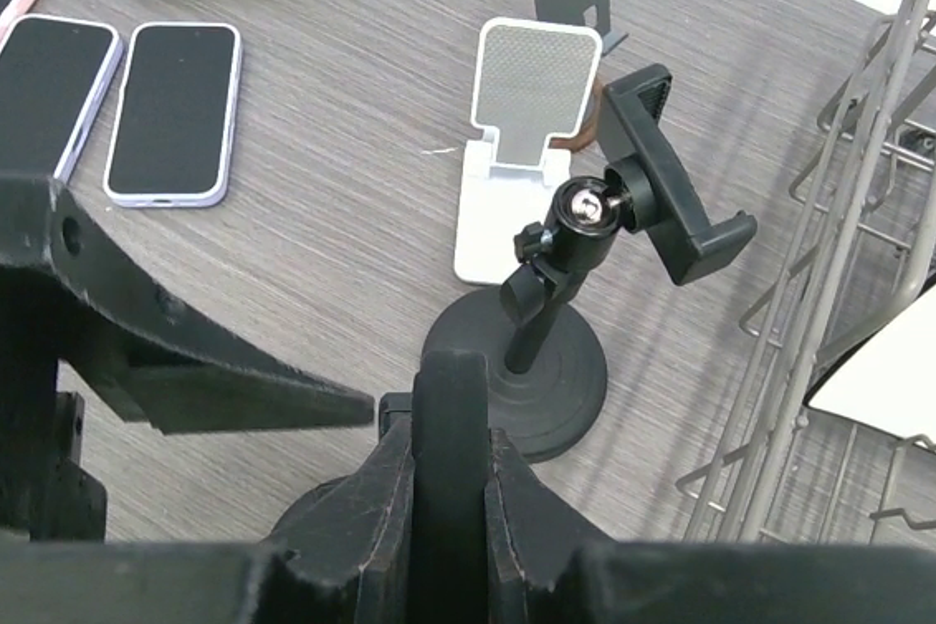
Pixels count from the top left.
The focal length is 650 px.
What's the phone seen at [174, 124]'s width?
Answer:
approx. 77 millimetres
What's the camera's distance to the black clamp stand seen at [564, 363]?
Answer:
approx. 381 millimetres
